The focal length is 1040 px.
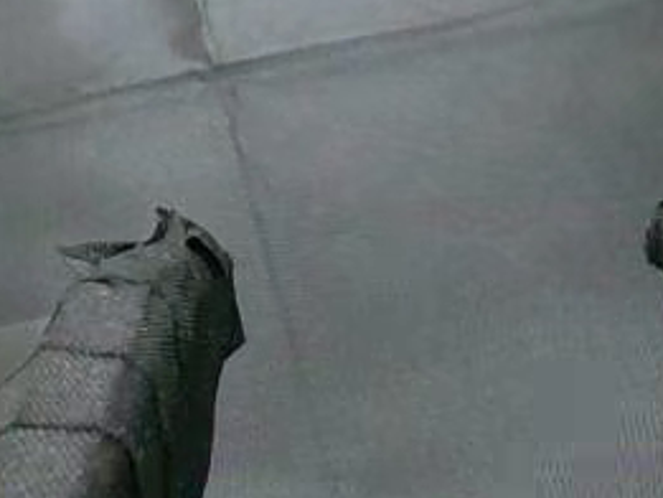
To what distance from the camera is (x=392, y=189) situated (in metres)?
0.21

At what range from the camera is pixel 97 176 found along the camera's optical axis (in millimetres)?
224

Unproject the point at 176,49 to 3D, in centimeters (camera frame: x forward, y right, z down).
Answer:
(25.5, -3.9, -5.0)

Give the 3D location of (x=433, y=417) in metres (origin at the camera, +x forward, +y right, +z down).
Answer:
(0.169, 0.017, 0.027)

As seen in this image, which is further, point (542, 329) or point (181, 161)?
point (181, 161)

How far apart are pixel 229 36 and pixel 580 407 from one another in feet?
0.44

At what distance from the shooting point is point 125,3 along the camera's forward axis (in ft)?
0.90

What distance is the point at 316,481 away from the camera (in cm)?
16.4

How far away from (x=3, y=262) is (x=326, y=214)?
0.07 meters

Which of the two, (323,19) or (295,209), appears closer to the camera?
(295,209)

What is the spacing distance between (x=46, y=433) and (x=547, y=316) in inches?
4.91

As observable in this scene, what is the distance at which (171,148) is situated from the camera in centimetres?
22.7

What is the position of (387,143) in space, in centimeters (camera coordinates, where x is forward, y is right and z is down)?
(22.0, 1.2, -2.3)

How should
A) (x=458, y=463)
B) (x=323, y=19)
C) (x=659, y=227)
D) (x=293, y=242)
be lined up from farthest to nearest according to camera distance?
(x=323, y=19), (x=293, y=242), (x=458, y=463), (x=659, y=227)

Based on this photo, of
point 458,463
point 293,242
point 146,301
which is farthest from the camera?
point 293,242

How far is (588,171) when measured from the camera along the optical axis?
20.7 cm

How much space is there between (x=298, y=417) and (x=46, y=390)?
101 millimetres

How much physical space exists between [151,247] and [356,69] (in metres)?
0.15

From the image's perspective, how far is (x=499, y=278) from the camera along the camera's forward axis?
7.45 inches

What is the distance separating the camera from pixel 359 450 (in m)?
0.17

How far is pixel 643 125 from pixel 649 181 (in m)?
0.02

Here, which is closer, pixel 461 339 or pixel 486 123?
pixel 461 339

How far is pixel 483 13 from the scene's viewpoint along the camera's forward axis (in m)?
0.25
